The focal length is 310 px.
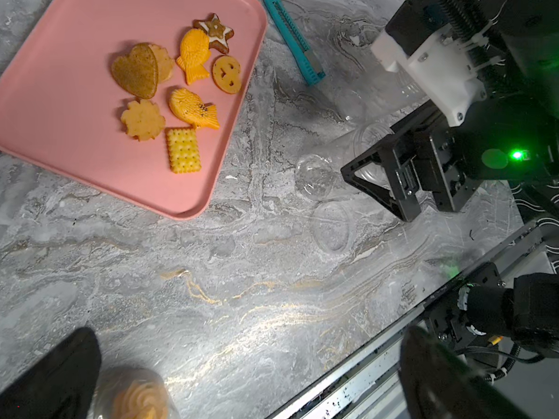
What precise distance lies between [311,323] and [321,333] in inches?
0.72

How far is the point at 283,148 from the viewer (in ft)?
1.353

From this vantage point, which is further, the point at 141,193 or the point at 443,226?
the point at 443,226

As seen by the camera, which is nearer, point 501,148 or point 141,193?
point 501,148

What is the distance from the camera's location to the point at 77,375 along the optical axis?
8.7 centimetres

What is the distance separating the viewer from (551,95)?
181 mm

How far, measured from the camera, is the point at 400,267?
491mm

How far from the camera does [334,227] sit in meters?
0.437

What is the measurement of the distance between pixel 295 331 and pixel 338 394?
0.089 m

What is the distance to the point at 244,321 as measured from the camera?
0.356 meters

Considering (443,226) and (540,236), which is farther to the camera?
(540,236)

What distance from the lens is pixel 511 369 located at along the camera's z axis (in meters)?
0.533

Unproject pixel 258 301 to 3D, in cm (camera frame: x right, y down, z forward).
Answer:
(-2.6, 9.4, 36.8)

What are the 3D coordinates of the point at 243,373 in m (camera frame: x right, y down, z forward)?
(-0.041, 0.160, 0.350)

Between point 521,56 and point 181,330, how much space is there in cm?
33.2

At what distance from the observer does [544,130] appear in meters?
0.208

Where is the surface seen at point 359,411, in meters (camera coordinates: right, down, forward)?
(0.093, 0.225, 0.418)

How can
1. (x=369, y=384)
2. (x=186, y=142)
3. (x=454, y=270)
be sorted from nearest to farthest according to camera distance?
(x=186, y=142) < (x=369, y=384) < (x=454, y=270)

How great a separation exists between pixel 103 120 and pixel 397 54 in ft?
0.924

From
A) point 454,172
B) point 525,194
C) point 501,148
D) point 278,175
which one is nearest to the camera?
point 501,148

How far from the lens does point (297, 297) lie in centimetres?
39.4

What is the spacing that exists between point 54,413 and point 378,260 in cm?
43.6

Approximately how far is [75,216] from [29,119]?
0.096 m
